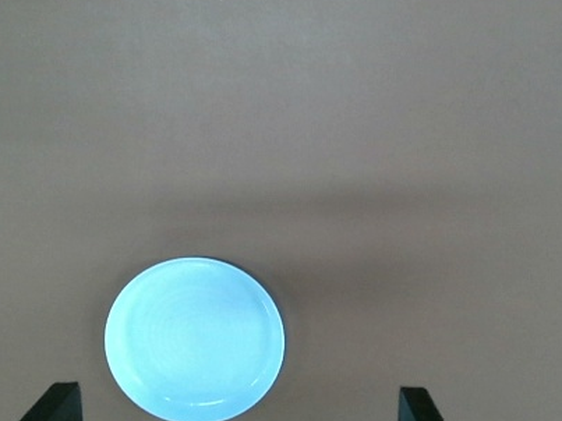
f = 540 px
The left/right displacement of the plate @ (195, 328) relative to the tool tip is 7.6 centimetres to the left.
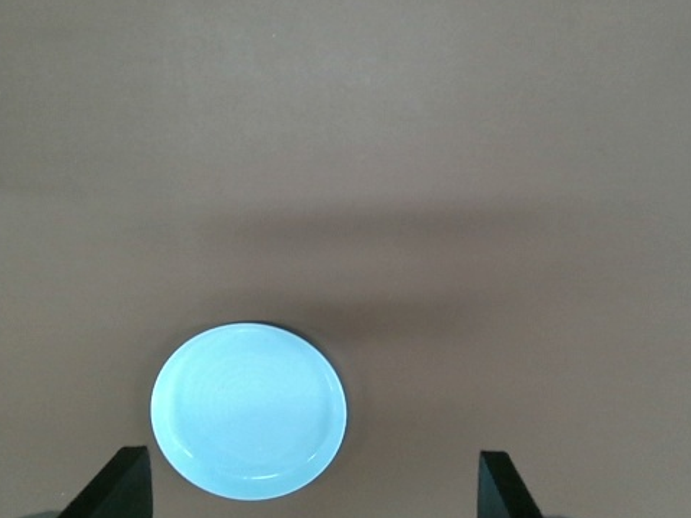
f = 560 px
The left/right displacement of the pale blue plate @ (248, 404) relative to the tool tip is 9.2 centimetres to the left.
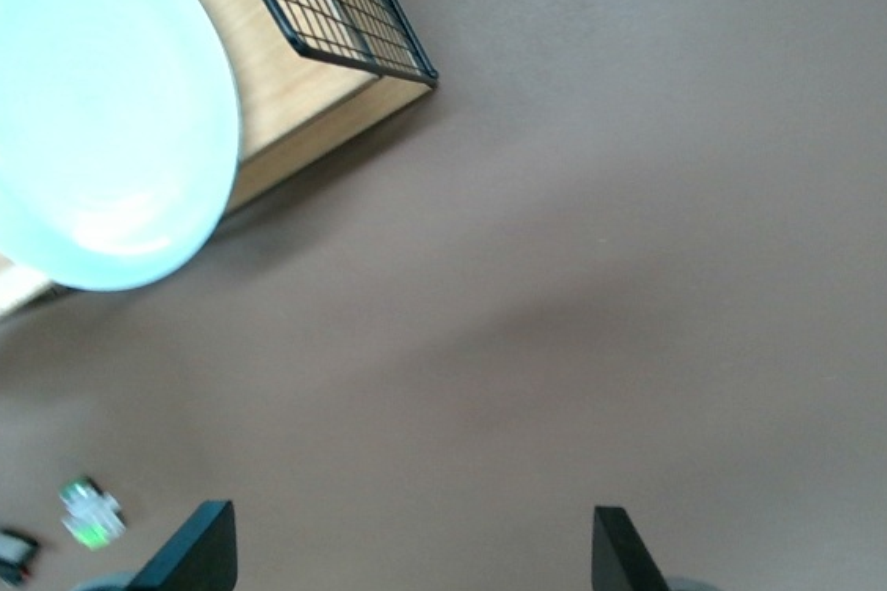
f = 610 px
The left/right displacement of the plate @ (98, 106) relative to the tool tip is 17.6 centimetres to the left.
